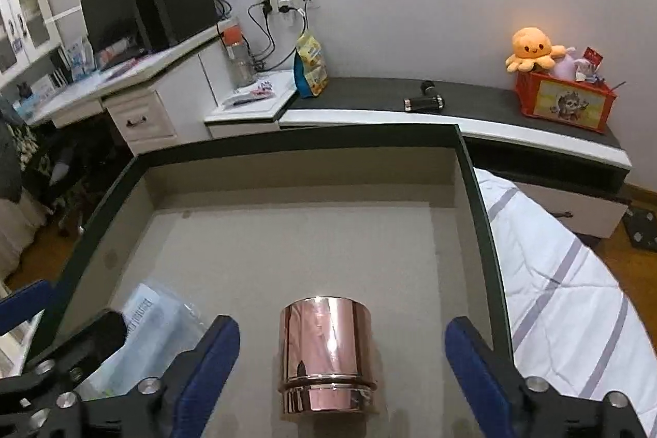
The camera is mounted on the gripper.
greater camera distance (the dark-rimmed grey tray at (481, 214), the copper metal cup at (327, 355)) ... The dark-rimmed grey tray.
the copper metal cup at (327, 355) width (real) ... 0.042 meters.
